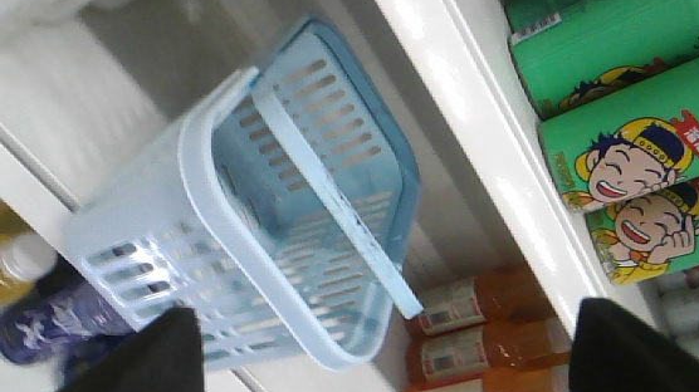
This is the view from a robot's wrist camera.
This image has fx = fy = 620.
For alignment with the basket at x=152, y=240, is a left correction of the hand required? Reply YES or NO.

YES

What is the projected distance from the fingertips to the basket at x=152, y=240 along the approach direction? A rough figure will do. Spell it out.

Twenty-four centimetres

